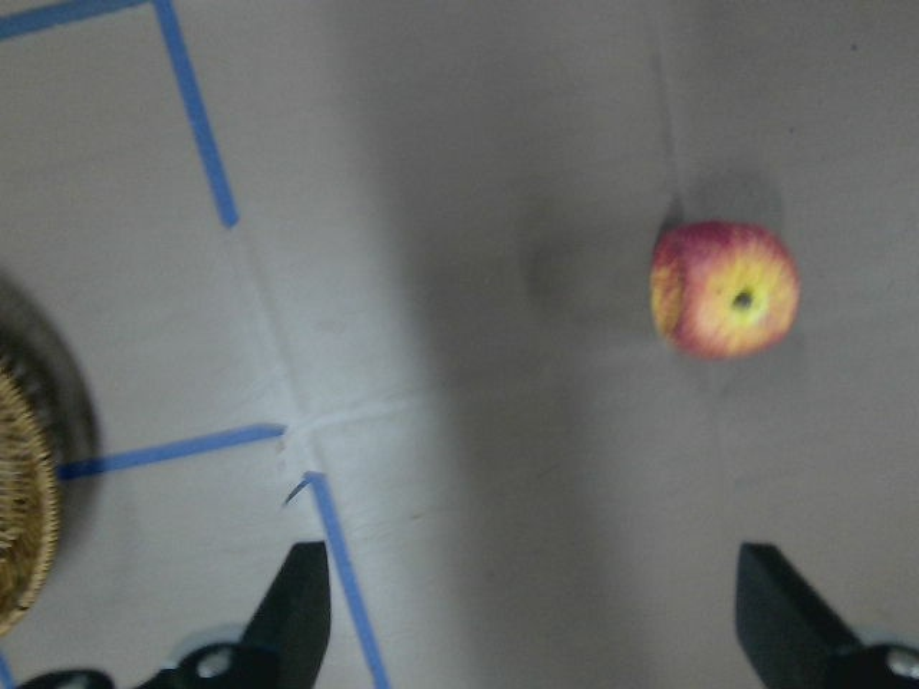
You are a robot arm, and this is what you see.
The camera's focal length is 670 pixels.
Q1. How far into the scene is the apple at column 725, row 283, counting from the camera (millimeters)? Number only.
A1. 302

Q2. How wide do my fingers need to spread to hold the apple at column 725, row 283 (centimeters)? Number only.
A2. 7.1

